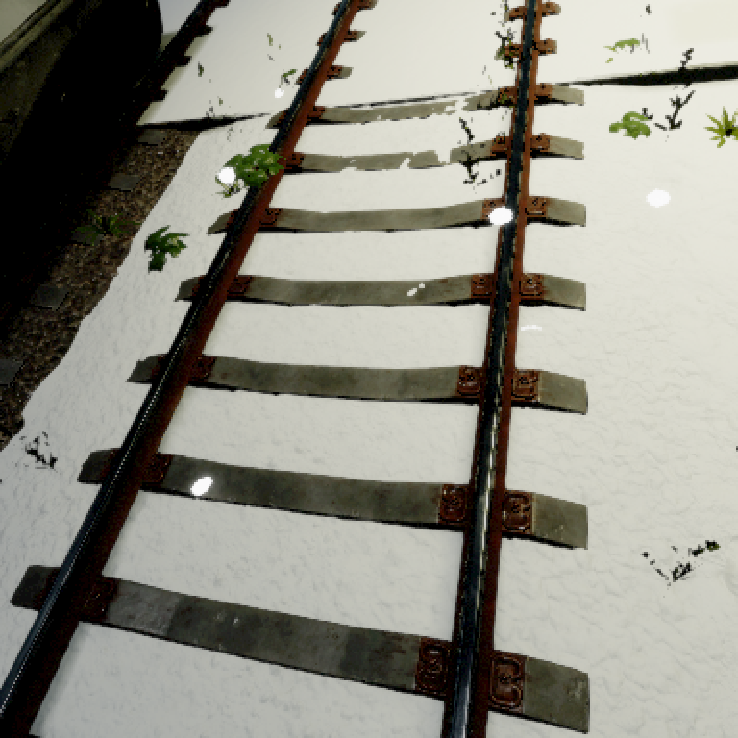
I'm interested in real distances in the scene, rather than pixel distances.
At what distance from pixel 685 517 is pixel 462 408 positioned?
1.22 metres

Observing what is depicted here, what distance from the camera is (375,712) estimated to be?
277cm

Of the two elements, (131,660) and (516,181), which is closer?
(131,660)

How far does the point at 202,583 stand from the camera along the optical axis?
3.31 meters

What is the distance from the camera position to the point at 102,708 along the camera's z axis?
119 inches

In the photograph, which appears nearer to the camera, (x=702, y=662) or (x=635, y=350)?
(x=702, y=662)

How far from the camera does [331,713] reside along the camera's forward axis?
111 inches

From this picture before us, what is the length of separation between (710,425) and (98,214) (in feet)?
17.4

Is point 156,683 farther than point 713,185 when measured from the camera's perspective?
No

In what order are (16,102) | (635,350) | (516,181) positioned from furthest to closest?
(16,102)
(516,181)
(635,350)

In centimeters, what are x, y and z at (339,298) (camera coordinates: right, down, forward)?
(-22, -51, 434)

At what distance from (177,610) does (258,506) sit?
665mm

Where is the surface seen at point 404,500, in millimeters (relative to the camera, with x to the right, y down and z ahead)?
(179, 688, 3298)

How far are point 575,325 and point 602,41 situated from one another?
132 inches

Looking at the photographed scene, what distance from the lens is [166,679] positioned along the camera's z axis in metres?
3.06

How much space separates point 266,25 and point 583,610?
289 inches

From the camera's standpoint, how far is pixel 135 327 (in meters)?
4.63

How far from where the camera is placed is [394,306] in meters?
4.22

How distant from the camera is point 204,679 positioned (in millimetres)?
3008

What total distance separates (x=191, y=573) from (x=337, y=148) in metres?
3.87

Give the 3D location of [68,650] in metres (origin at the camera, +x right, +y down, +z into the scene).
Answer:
(-1.58, 1.47, 3.22)

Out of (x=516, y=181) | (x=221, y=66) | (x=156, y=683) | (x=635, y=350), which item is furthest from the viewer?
(x=221, y=66)

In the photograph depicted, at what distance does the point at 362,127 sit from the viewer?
223 inches
